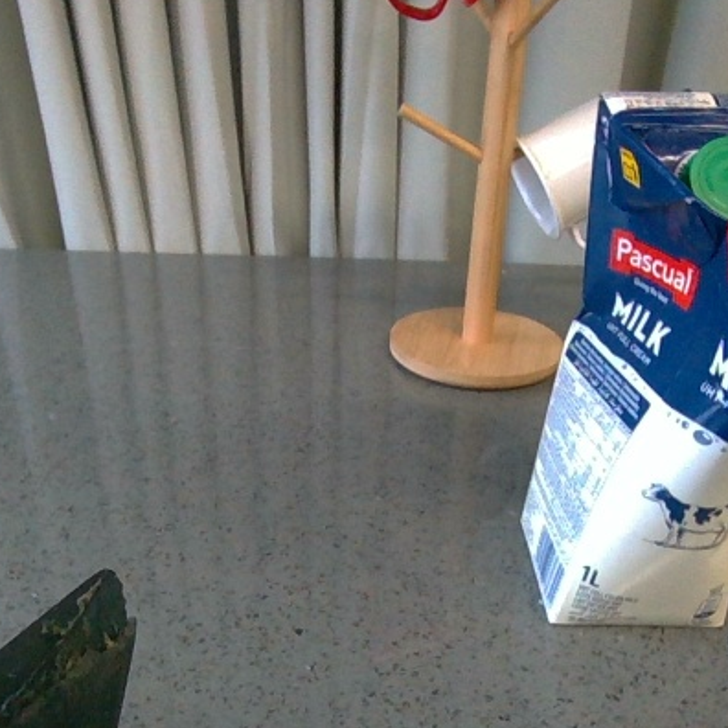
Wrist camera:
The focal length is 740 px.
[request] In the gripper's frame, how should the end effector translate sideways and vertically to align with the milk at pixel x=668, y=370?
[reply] right by 9.8 cm / down by 3.9 cm
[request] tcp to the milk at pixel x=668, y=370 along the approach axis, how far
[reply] 14.8 cm
